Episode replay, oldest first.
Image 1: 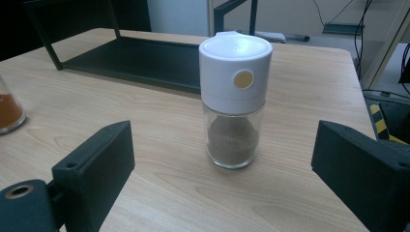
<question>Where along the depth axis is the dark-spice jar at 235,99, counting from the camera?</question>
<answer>around 193 millimetres</answer>
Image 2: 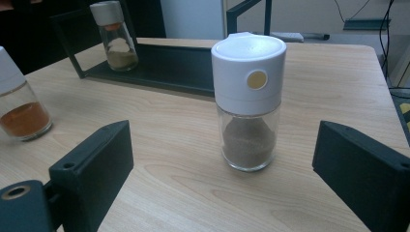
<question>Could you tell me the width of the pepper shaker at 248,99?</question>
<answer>around 63 millimetres</answer>
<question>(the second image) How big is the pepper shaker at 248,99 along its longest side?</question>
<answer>around 151 millimetres</answer>
